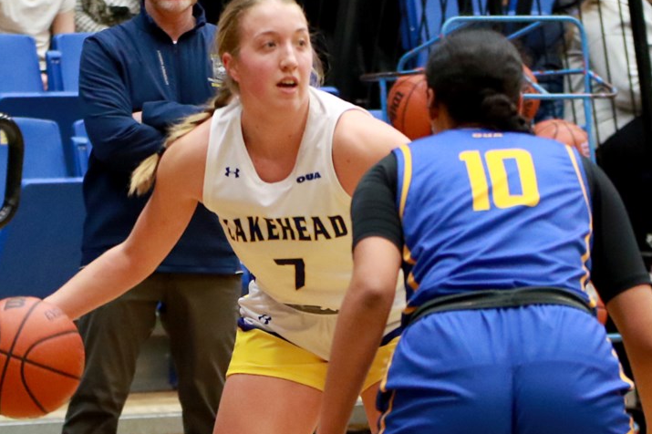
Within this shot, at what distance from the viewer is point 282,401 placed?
6.35m

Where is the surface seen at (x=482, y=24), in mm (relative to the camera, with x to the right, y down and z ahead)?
(727, -894, 12154)

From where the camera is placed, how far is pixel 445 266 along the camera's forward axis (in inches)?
182

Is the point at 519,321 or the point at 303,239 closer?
the point at 519,321

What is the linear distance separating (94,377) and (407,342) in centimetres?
376

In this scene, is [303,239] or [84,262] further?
[84,262]

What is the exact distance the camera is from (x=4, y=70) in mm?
12371

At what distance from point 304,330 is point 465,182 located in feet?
6.26

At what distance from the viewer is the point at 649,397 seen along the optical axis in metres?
4.81

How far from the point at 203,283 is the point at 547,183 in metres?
3.72

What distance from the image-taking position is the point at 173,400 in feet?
36.0

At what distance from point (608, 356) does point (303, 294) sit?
6.58 ft

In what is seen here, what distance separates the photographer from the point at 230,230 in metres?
6.56

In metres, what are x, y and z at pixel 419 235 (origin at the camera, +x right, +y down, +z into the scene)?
(0.17, 0.03, 4.71)

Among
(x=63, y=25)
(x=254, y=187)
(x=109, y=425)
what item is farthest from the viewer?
(x=63, y=25)

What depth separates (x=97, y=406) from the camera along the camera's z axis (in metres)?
8.29

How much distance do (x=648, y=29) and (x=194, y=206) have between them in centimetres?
687

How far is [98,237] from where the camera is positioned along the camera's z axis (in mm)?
8343

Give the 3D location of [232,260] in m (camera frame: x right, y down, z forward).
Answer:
(-0.30, 0.14, 8.45)

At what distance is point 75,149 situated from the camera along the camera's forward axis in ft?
36.8

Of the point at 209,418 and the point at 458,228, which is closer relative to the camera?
the point at 458,228

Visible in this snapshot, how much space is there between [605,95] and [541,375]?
715cm

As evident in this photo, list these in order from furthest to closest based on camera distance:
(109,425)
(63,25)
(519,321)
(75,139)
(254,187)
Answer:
(63,25) → (75,139) → (109,425) → (254,187) → (519,321)
